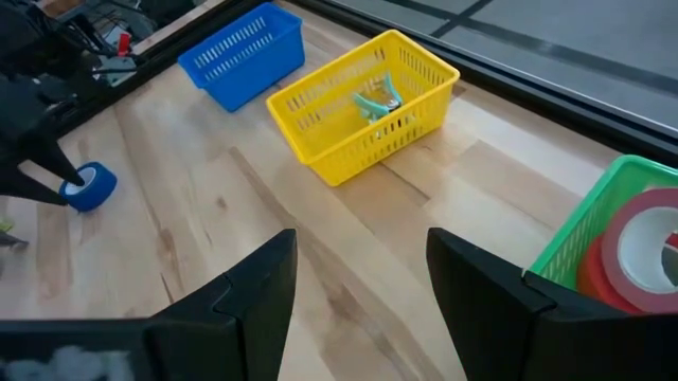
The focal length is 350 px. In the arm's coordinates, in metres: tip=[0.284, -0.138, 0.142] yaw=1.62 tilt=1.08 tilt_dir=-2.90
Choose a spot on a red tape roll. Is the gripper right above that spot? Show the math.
Red tape roll: pixel (636, 249)
Where the gripper would land: (431, 359)
Offset right in the image ≈ 0.121 m
Offset up in the image ≈ 0.037 m
Image right, in the arm's axes = (cos(yaw), sin(yaw)) = (cos(1.62), sin(1.62)) = (-0.049, 0.999)
Image up, in the arm's axes = (-sin(yaw), cos(yaw)) = (-0.999, -0.049)
Move = offset right × image right + offset up × image up = 0.121 × (-0.049, 0.999) + 0.037 × (-0.999, -0.049) = (-0.043, 0.119) m
New position = tip + move = (0.284, -0.138) + (-0.043, 0.119) = (0.241, -0.019) m
Distance to move = √((-0.043)² + 0.119²) = 0.127 m
Lined up (within 0.02 m)? 0.127 ≥ 0.02, so no
